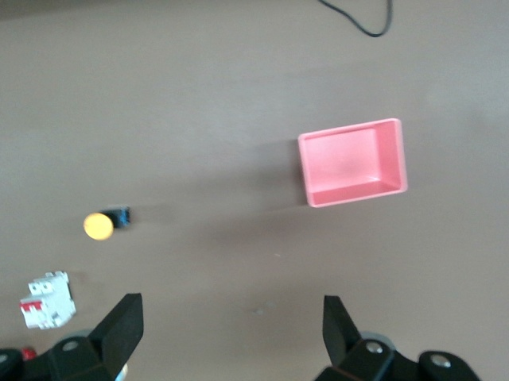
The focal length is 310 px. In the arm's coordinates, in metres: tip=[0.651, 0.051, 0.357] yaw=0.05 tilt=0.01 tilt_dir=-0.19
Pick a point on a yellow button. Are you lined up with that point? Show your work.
Yellow button: pixel (98, 225)
Going straight down, the gripper lands at: (246, 202)
Error right in the image ≈ -0.211 m
Error up in the image ≈ -0.019 m
Image right, in the arm's axes = (cos(yaw), sin(yaw)) = (cos(0.05), sin(0.05)) = (0.999, 0.050)
Image up, in the arm's axes = (-sin(yaw), cos(yaw)) = (-0.050, 0.999)
Move = error right · image right + error up · image up = -0.211 · (0.999, 0.050) + (-0.019) · (-0.050, 0.999) = (-0.210, -0.030) m
Target = tip + move = (0.651, 0.051) + (-0.210, -0.030) = (0.441, 0.021) m
Distance to move = √((-0.210)² + (-0.030)²) = 0.212 m
Lined up (within 0.02 m)? 0.212 ≥ 0.02, so no
